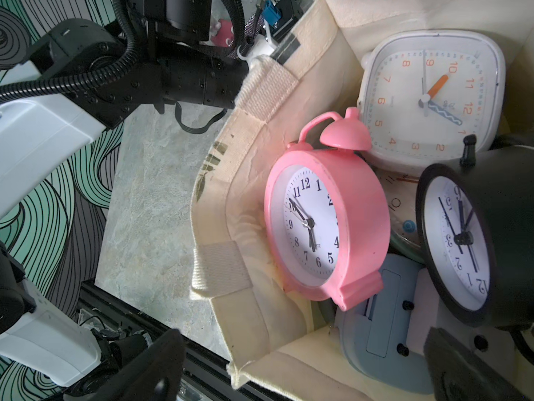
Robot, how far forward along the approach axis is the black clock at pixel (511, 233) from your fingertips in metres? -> Around 0.027 metres
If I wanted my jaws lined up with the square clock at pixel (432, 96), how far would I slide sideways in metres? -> Right: 0.090 metres
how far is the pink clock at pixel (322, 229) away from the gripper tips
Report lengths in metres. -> Around 0.094 metres
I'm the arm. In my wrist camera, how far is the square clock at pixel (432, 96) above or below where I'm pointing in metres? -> Up: 0.073 metres
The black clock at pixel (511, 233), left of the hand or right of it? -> Right
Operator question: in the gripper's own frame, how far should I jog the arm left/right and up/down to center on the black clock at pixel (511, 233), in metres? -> Right: 0.090 metres, up: 0.030 metres
